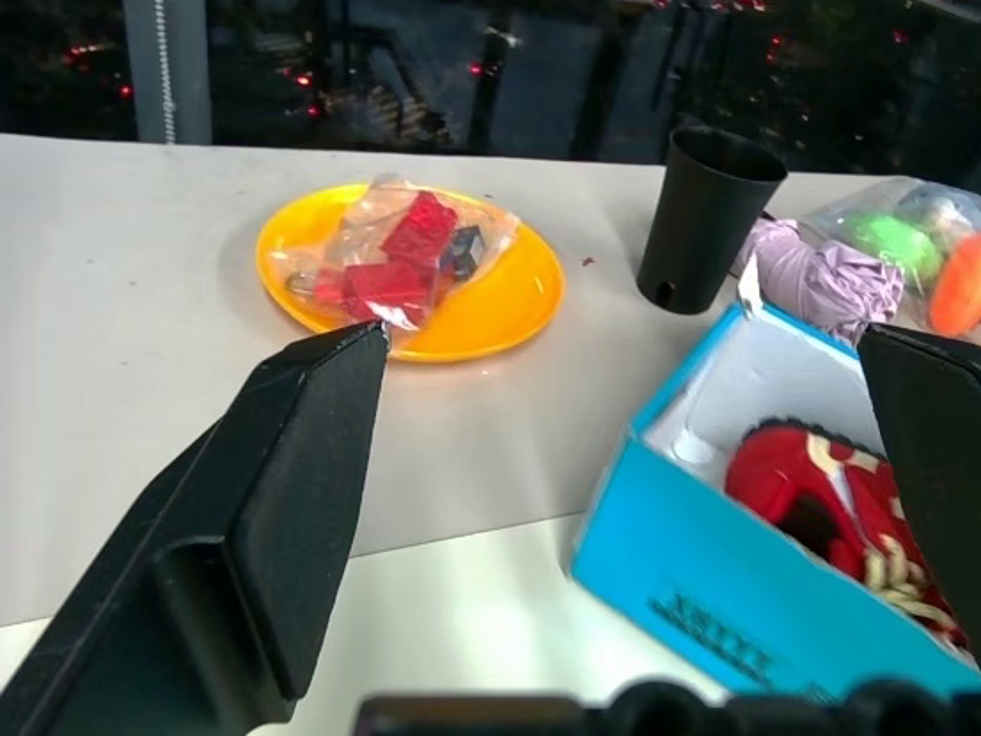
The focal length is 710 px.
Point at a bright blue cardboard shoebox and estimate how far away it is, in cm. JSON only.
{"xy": [671, 554], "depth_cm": 23.9}
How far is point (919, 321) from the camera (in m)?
0.52
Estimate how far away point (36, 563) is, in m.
0.25
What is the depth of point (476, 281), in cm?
41.9
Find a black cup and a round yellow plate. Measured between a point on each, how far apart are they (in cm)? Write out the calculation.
Black cup: at (722, 178), depth: about 41.5 cm
Round yellow plate: at (486, 318), depth: about 40.5 cm
Gap in the image plane: about 16.1 cm
Depth gap = 41.5 - 40.5 = 1.0 cm
Distance = sqrt(gap in the image plane^2 + depth gap^2) = sqrt(16.1^2 + 1.0^2) = 16.1 cm
